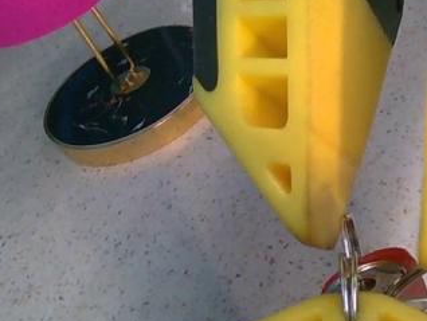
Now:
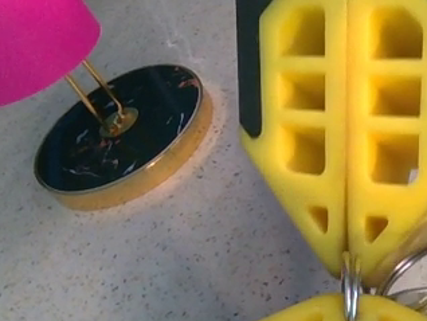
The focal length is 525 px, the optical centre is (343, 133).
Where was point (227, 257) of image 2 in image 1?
[232, 219]
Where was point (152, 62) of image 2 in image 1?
[166, 23]
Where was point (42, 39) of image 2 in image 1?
out of view
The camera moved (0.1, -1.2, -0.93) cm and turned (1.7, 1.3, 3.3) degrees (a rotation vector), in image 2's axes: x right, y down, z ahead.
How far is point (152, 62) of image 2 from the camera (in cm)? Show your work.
Match in image 1: (166, 23)
Lens distortion: small
Corrected for the turn = (166, 23) rotated by (-1.7, -1.3, -3.3) degrees = (148, 49)
Parallax in y = 49 - 62 = -13 px
Pixels from centre = 49 - 133 = -84 px
Depth = (focal length × move down - pixels from centre × move ahead) / parallax = (525 × (-1.2) - (-84) × (-0.93)) / (-13) = (-630 - 78.12) / (-13) = -708.12 / (-13) = 54.5 cm
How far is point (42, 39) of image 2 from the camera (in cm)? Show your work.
Match in image 1: out of view, so can't triangulate
Estimated depth ≈ 25.8 cm
